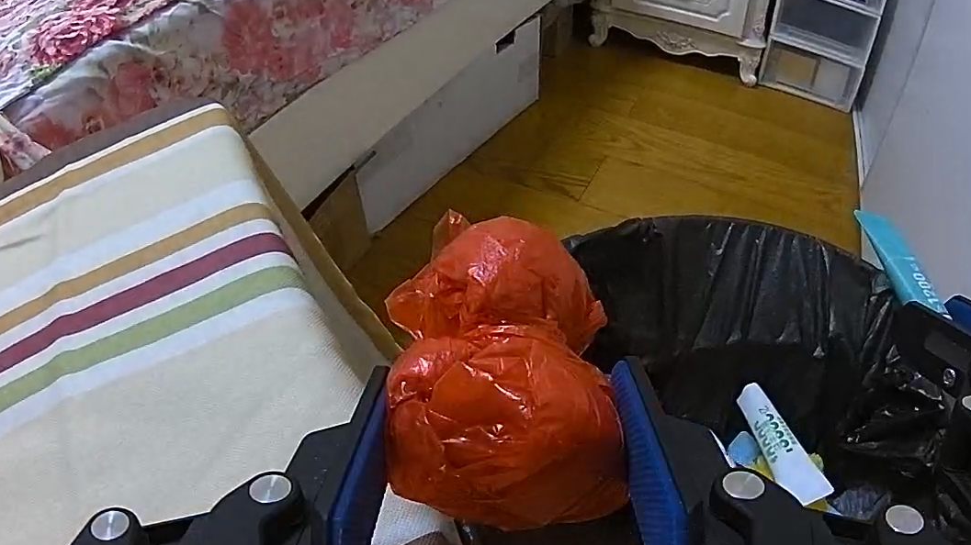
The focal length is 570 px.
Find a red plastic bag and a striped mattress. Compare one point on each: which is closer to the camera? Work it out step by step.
Red plastic bag: at (500, 428), depth ≈ 9.7 cm
Striped mattress: at (132, 329), depth ≈ 16.3 cm
Compare the depths: 9.7 < 16.3
Closer: red plastic bag
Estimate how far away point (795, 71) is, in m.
1.483
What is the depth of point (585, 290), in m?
0.136
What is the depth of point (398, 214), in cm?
112.6
